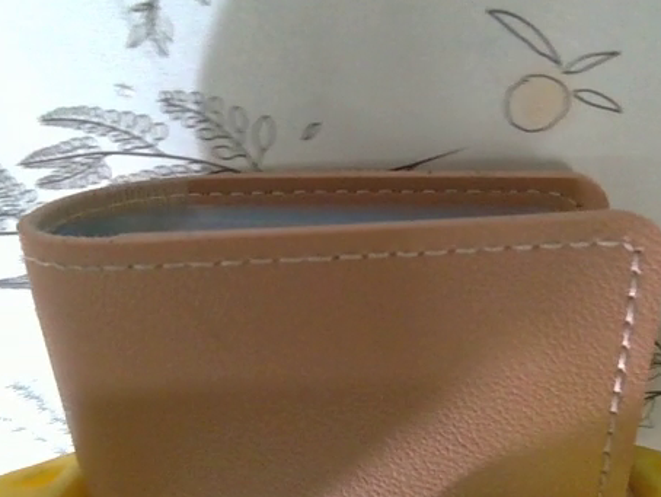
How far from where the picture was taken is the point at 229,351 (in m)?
0.063

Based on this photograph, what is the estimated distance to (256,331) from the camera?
6.2 centimetres

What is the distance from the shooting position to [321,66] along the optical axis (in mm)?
79

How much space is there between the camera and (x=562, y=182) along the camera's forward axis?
0.079 meters

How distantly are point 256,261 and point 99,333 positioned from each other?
20mm

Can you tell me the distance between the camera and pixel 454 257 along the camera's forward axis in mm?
59

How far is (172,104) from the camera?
8.2 centimetres

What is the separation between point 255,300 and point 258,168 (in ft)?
0.095

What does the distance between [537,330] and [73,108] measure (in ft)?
0.230

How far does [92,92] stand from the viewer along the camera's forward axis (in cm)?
8.2

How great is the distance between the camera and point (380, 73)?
7.8cm

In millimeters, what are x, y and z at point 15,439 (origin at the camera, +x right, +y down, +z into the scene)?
(-58, 35, 105)

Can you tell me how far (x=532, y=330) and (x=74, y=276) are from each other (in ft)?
0.164

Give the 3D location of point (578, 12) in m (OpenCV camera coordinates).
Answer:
(0.033, -0.031, 0.074)

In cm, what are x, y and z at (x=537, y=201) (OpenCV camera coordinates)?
(2.9, -0.6, 7.8)

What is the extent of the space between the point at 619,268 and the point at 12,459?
10.8 centimetres

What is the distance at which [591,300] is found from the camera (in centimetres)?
6.0

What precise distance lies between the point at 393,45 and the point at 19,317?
7.4 cm

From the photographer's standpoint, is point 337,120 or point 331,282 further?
point 337,120
